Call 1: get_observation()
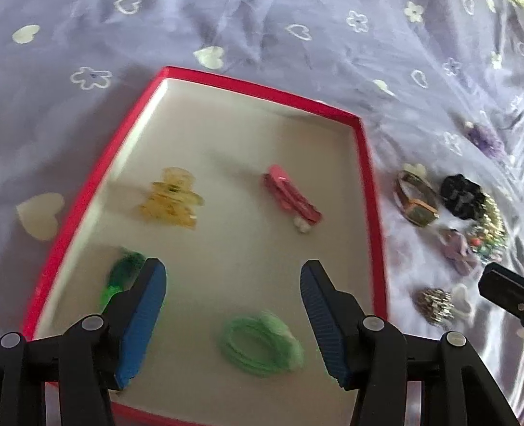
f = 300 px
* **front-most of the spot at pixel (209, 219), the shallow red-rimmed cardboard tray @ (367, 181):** the spot at pixel (209, 219)
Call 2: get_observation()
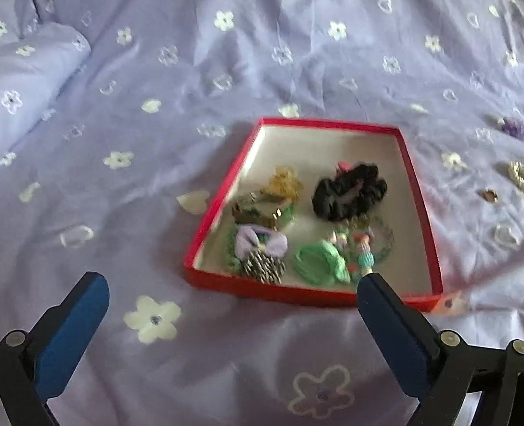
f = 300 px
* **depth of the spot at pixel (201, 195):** 32.9 cm
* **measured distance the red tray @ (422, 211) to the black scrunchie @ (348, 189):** 8.8 cm
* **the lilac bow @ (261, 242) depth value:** 26.2 cm
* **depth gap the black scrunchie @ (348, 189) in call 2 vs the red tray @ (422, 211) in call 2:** 5.2 cm
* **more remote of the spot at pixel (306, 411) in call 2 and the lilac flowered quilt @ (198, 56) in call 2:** the lilac flowered quilt @ (198, 56) in call 2
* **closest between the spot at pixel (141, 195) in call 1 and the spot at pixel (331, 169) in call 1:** the spot at pixel (141, 195) in call 1
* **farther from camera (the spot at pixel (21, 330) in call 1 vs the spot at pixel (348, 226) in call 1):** the spot at pixel (348, 226) in call 1
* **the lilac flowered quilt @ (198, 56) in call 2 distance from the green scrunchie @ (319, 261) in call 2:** 48.3 cm
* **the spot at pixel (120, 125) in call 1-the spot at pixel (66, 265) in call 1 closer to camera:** the spot at pixel (66, 265) in call 1
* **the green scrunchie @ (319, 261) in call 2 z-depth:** 25.6 cm
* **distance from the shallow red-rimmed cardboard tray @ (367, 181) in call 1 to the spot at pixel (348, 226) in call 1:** 4.6 cm
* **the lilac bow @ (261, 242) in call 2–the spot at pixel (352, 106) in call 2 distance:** 34.2 cm
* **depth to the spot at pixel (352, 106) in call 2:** 47.8 cm
